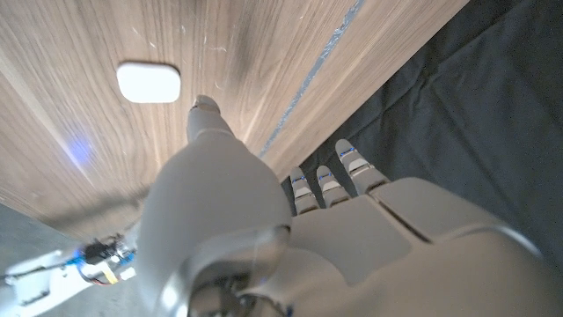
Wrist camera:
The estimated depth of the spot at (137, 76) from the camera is 9 inches.
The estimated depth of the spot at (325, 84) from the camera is 15 inches.
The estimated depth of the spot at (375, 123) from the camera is 22 inches.
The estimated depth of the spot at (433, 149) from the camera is 18 inches.
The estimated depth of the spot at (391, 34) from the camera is 14 inches.
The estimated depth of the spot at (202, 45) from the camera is 9 inches.
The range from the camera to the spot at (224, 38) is 9 inches.
